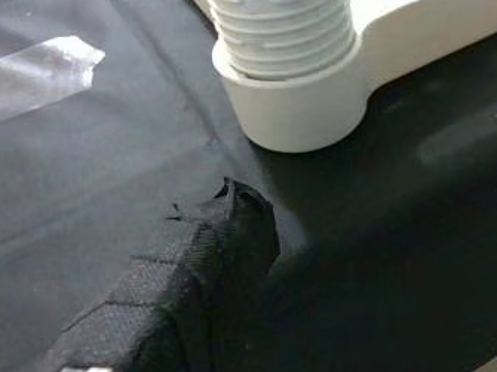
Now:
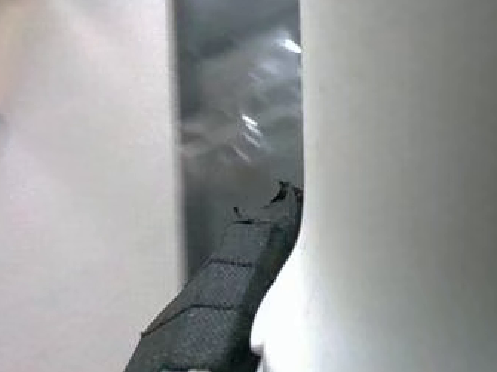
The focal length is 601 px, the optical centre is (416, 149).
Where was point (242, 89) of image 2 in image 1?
out of view
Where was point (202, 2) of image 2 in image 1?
out of view
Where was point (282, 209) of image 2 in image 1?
on the gripper
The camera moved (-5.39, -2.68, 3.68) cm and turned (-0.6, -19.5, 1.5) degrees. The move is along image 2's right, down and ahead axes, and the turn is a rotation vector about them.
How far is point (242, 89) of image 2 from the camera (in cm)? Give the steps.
In image 1: out of view, so can't triangulate
Depth ~ 31.8 cm
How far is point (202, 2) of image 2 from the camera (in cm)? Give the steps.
In image 1: out of view, so can't triangulate
Depth ~ 42.0 cm
